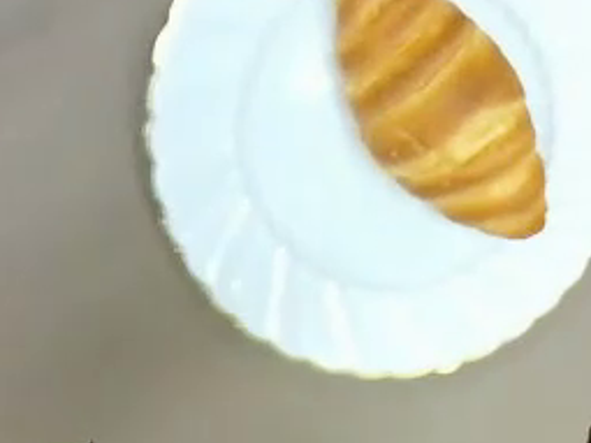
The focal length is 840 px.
true width of the bread (centimeters) ... 7
the bread longest visible dimension (centimeters) ... 12
